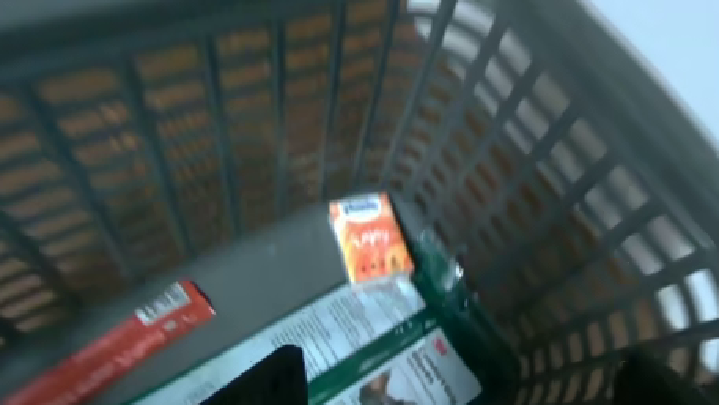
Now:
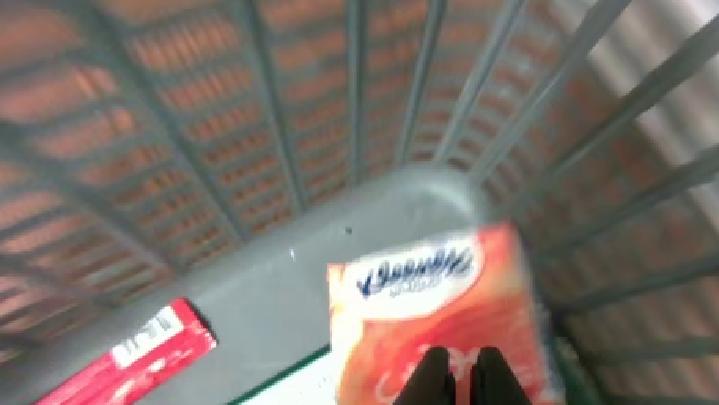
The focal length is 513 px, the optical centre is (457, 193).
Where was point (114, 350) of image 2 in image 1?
[137, 313]
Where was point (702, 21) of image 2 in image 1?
[524, 70]
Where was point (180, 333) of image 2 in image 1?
[187, 304]
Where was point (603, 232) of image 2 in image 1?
[493, 214]
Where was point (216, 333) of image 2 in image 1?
[214, 306]
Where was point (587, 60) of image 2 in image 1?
[472, 99]
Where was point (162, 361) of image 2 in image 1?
[174, 323]
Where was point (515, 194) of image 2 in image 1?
[436, 201]
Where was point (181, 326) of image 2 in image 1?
[188, 299]
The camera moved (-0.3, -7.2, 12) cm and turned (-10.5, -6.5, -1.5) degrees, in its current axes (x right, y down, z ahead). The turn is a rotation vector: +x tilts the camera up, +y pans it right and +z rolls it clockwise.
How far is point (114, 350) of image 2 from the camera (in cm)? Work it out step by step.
In image 1: (137, 313)
Lens distortion: small
With the camera's turn undone = (137, 313) rotated by (10.5, 6.5, 1.5) degrees = (217, 206)
Shift in y = 206 - 350 = -144 px
Pixels from centre = 206 - 193 = 13 px
Depth = (focal length × move down - pixels from centre × move ahead) / shift = (513 × (-7.2) - 13 × 12) / (-144) = (-3693.6 - 156) / (-144) = -3849.6 / (-144) = 26.7 cm
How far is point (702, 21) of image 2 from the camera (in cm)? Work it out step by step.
In image 1: (524, 70)
Lens distortion: small
With the camera's turn undone = (524, 70) rotated by (10.5, 6.5, 1.5) degrees = (596, -37)
Shift in x = 596 - 702 = -106 px
Pixels from centre = 596 - 457 = 139 px
Depth = (focal length × move right - pixels from centre × move ahead) / shift = (513 × (-0.3) - 139 × 12) / (-106) = (-153.9 - 1668) / (-106) = -1821.9 / (-106) = 17.2 cm
